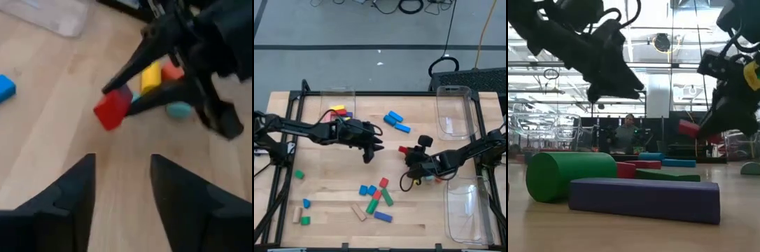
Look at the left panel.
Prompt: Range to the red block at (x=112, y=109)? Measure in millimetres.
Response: approx. 205 millimetres

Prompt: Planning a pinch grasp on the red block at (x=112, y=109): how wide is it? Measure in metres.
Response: approx. 0.027 metres

